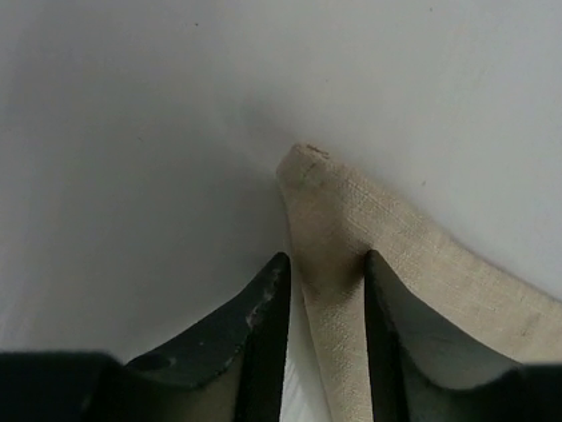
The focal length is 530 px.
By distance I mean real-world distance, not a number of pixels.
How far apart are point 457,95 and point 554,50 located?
0.065 m

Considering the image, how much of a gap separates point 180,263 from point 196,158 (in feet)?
0.090

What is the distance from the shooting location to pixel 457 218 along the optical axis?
0.635 ft

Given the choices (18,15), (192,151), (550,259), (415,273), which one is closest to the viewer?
(18,15)

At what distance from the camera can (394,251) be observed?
6.76 inches

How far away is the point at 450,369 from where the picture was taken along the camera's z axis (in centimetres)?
7.0

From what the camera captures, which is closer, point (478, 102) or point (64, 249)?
point (64, 249)

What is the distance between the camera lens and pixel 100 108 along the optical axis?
0.395 ft

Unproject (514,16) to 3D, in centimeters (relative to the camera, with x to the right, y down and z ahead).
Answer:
(9.0, -7.5, 19.1)

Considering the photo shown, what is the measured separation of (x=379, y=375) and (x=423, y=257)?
87 millimetres

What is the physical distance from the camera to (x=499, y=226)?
0.686 feet

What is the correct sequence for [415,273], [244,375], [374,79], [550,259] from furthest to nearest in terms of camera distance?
[550,259]
[415,273]
[374,79]
[244,375]

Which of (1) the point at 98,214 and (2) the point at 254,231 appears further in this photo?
(2) the point at 254,231

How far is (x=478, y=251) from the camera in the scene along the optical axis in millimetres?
205

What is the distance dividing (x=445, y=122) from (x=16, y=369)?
16.9 centimetres

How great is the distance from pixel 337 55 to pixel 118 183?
0.235ft

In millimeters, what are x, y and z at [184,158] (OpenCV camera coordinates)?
(-24, -13, 133)

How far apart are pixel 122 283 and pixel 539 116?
0.178 metres

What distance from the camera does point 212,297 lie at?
145 mm

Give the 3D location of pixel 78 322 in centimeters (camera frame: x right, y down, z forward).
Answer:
(-4.7, 2.6, 12.7)

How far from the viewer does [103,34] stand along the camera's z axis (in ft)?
0.386

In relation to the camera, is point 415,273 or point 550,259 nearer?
point 415,273

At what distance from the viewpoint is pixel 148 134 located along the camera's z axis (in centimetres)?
12.7
